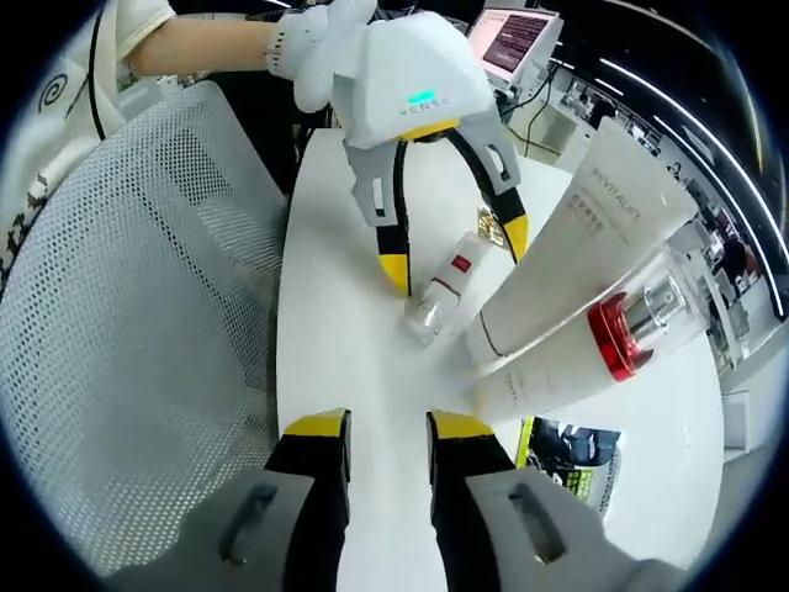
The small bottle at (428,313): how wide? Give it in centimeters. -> 2.6cm
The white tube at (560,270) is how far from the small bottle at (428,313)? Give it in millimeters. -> Somewhere around 101mm.
